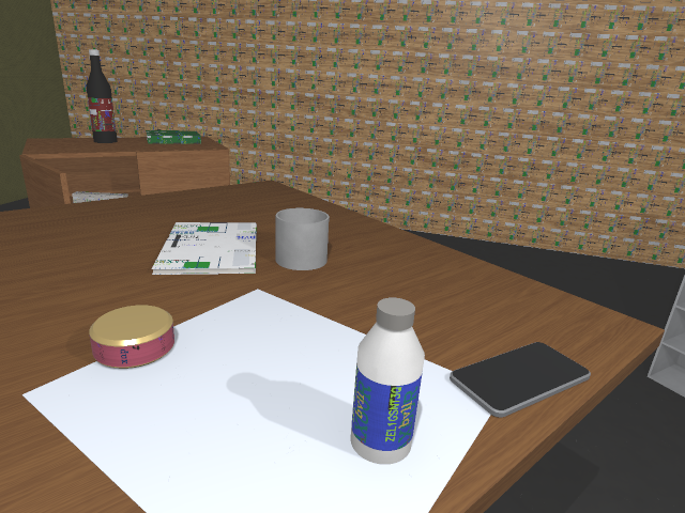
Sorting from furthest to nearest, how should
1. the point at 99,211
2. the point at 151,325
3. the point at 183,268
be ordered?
the point at 99,211 > the point at 183,268 > the point at 151,325

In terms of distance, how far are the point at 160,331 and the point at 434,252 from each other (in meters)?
0.53

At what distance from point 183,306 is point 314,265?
222 millimetres

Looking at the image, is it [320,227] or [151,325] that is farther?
[320,227]

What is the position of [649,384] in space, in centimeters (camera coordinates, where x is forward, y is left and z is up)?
(195.7, -129.7, -54.1)

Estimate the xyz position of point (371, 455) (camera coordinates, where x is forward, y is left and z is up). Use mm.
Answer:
(391, -25, -169)

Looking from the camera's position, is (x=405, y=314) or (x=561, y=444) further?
(x=561, y=444)

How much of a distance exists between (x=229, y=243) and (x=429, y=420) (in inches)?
19.98

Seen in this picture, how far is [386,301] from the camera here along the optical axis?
1.221ft

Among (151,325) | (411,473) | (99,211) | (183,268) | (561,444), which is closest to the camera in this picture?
(411,473)

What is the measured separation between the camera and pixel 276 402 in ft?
1.50

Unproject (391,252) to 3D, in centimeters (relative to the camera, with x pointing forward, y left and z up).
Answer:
(85.4, -9.0, 0.7)

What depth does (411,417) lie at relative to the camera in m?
0.38

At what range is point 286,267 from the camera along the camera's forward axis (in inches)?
29.93

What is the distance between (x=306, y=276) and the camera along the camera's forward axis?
28.98 inches

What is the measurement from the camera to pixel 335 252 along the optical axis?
0.84 metres

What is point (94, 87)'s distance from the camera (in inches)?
61.02

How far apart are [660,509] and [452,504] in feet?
4.75

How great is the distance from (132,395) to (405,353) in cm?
27.8

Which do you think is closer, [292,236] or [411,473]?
[411,473]

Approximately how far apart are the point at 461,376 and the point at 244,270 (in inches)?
15.06

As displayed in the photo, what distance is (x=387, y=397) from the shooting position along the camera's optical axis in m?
0.37

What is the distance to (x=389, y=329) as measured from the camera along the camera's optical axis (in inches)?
14.19
